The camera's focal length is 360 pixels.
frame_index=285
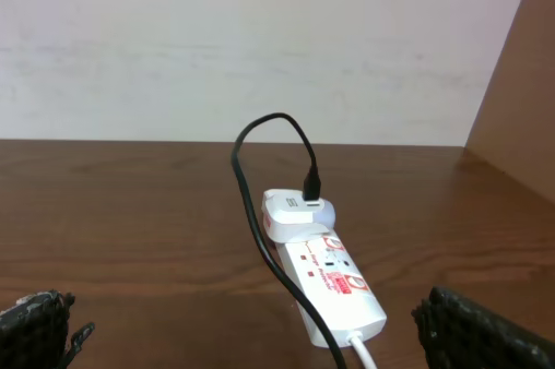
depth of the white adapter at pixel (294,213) Approx. 35 cm
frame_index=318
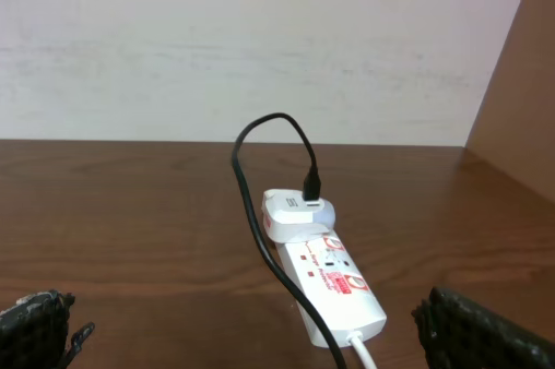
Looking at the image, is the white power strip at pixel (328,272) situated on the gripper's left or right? Right
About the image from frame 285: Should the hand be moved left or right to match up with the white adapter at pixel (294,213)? Right
